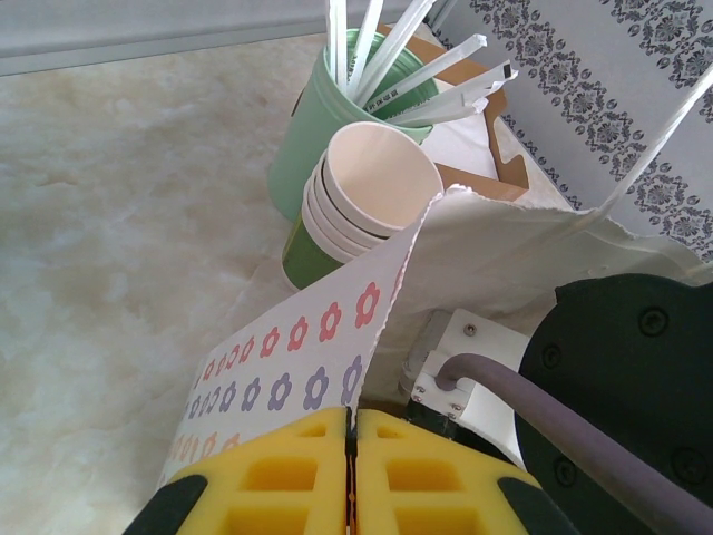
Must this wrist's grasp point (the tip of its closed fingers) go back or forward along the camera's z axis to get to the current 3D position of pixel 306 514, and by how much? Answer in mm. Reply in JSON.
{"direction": "back", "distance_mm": 37}

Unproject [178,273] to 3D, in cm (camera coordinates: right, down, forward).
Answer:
(-14.3, 0.2, 36.9)

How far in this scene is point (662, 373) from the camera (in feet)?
0.272

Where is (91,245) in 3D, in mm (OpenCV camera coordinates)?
(-206, -20, 348)

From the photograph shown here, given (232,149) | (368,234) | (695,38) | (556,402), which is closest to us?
(556,402)

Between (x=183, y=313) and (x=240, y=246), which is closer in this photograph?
(x=183, y=313)

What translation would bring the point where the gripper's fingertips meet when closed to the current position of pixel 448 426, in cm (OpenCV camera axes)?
(3.9, 2.9, 8.4)

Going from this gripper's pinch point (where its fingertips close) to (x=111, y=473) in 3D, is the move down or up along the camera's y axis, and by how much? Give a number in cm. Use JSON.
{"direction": "down", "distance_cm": 10.2}

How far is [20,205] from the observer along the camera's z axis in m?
0.338

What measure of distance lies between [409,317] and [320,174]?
0.134 meters

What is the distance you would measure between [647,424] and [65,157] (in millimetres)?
432

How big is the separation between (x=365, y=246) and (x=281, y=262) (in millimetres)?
136

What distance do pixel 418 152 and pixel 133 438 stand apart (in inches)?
11.34

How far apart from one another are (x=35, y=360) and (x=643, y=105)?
766 millimetres

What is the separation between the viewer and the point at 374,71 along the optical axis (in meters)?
0.372

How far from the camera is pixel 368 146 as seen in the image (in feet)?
1.060

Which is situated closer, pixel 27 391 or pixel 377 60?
pixel 27 391

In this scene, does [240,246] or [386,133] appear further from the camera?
[240,246]

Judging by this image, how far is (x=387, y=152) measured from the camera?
0.328 metres

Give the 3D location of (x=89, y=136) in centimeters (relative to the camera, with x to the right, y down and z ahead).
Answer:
(-23.1, -12.0, 38.6)

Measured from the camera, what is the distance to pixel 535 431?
0.108 meters

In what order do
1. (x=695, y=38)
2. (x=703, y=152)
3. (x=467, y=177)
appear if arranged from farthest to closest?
(x=703, y=152)
(x=695, y=38)
(x=467, y=177)

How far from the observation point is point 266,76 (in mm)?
510

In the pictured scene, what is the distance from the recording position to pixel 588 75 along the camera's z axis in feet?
2.117

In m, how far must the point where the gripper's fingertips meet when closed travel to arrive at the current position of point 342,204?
0.198

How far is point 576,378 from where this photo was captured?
101 millimetres

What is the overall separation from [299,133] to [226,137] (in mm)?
114
